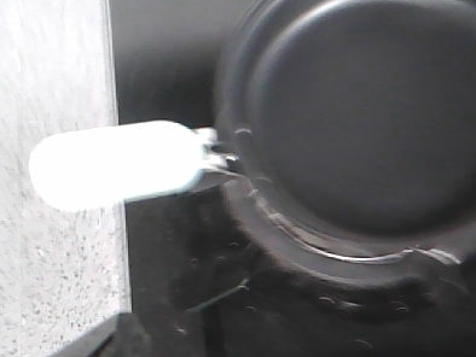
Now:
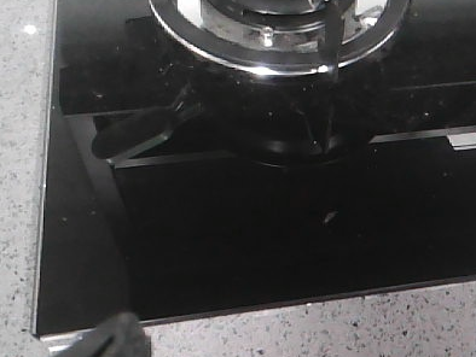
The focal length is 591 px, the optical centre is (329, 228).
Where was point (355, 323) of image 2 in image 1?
out of view
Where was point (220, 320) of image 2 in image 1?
out of view
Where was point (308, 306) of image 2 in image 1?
out of view
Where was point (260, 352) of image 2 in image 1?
out of view
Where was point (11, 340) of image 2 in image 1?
out of view
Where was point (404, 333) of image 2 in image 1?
out of view
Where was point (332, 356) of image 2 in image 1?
out of view
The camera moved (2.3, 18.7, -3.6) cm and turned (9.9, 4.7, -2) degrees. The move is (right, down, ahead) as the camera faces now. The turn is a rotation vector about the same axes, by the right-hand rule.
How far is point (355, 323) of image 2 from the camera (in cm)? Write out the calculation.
In image 1: out of view, so can't triangulate
Depth by eye ≈ 28.9 cm
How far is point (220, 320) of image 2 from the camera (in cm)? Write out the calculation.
In image 1: out of view, so can't triangulate
Depth by eye ≈ 28.4 cm
